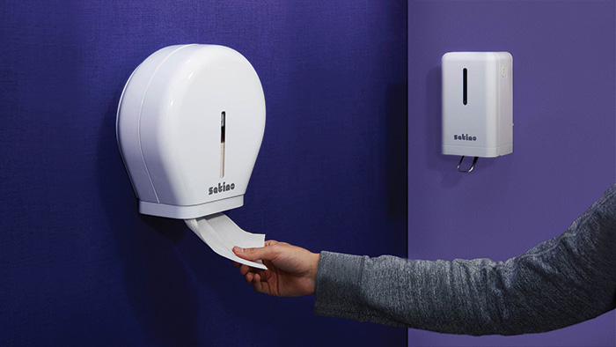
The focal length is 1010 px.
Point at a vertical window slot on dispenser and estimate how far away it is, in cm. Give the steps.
Pixel: (222, 142)
Opposite edges: (222, 177), (223, 111)
Size in pixels = √((223 - 222)² + (177 - 111)²) = 66 px
True size ≈ 10.5 cm
Distance from the camera = focal length · true size / size in pixels = 1010 · 10.5 / 66 = 160.7 cm
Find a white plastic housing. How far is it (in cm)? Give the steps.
Pixel: (190, 130)
Opposite edges: (176, 217), (204, 46)
Size in pixels = √((204 - 176)² + (217 - 46)²) = 173 px
True size ≈ 26.9 cm
Distance from the camera = focal length · true size / size in pixels = 1010 · 26.9 / 173 = 157.0 cm
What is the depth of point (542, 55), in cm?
215.3
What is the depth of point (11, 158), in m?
1.477
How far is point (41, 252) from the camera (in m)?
1.524
